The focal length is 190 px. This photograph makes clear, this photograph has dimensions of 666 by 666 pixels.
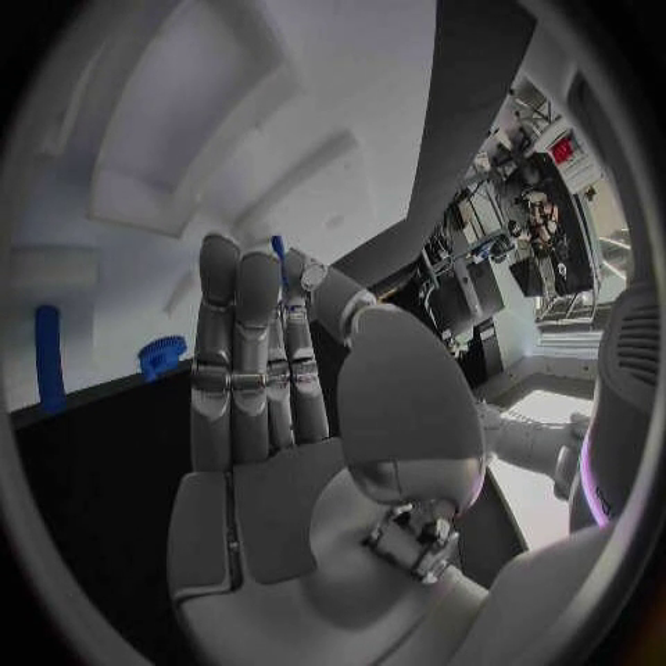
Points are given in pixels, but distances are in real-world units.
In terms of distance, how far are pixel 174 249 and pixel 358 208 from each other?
0.457ft

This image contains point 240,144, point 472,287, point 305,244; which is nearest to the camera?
point 240,144

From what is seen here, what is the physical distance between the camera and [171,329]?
156mm

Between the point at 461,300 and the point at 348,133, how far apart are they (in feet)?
4.247

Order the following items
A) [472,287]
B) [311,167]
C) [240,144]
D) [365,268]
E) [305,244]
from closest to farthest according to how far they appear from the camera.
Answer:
1. [240,144]
2. [311,167]
3. [305,244]
4. [365,268]
5. [472,287]

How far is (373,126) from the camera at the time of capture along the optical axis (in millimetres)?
74

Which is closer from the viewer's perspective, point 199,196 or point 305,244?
point 199,196

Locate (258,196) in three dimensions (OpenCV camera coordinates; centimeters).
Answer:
(-3.7, -5.9, 8.6)

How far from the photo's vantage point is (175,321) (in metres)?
0.149

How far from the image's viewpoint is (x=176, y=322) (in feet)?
0.501

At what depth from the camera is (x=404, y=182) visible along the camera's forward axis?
0.444 ft

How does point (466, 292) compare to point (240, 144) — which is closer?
point (240, 144)

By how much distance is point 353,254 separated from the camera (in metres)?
0.264

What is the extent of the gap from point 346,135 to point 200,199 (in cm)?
7.6

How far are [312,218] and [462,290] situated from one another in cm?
124.5

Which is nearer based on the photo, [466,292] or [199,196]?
[199,196]

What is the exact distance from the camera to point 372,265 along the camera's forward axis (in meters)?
0.390

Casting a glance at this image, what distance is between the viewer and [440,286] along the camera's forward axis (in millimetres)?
1130

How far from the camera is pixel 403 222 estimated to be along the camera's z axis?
0.774ft

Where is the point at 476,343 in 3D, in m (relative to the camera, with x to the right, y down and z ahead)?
(2.712, 0.157, 2.758)

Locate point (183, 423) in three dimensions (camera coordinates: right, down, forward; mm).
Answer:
(-317, 161, 319)

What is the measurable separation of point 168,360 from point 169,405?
221 mm

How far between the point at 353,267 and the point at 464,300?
109.8cm
